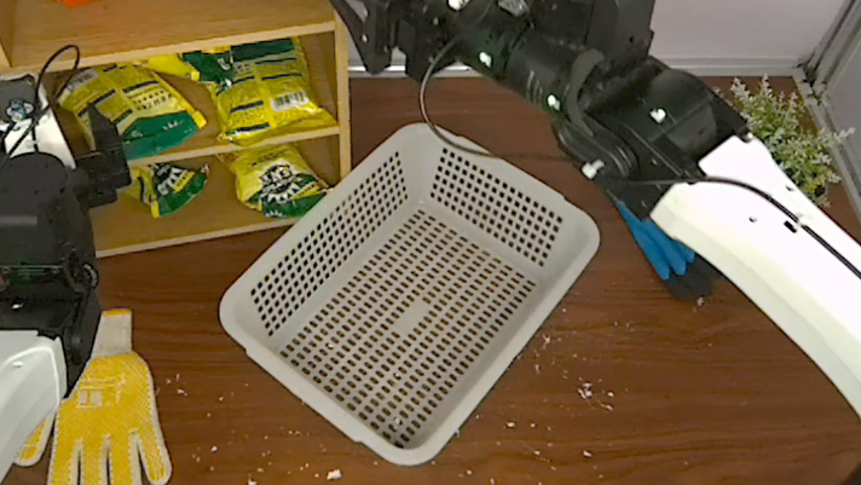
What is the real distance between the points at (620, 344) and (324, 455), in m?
0.351
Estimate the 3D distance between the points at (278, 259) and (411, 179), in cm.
21.0
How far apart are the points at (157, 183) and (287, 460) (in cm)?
34.4
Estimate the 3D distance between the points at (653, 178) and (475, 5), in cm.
17.1
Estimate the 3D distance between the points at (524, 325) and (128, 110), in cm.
46.5
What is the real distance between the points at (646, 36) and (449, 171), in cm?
51.9
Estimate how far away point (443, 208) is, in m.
1.070
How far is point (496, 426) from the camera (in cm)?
91.2
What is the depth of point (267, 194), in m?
1.054
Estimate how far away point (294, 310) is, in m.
0.973
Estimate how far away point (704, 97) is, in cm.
53.0
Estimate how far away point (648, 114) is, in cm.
51.8
